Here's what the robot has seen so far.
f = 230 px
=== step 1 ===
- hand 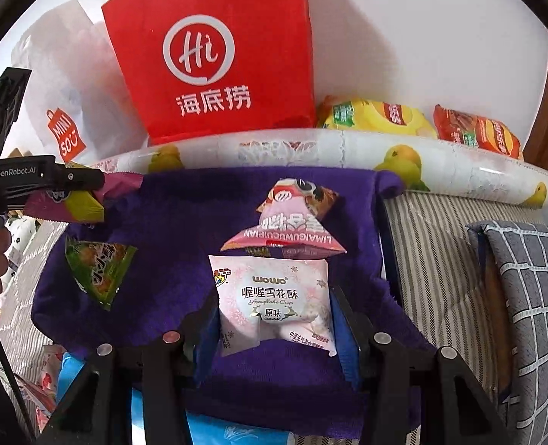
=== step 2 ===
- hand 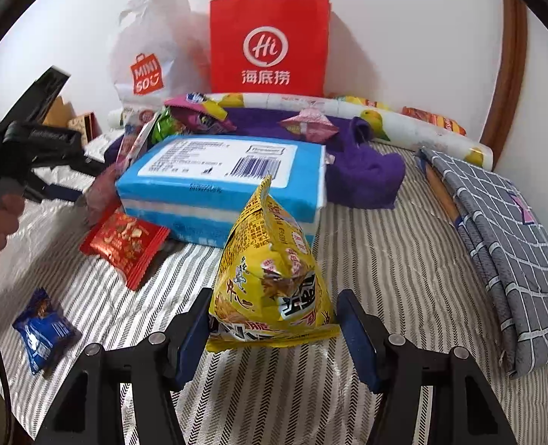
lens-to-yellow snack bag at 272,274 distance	74 millimetres.
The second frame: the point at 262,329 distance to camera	83 millimetres.
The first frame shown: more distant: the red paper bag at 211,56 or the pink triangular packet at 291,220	The red paper bag.
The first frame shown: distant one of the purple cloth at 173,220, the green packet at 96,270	The purple cloth.
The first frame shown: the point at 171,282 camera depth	184 millimetres.
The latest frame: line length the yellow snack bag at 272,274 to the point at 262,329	26 millimetres.
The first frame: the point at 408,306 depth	154 millimetres.
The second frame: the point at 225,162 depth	160 millimetres.
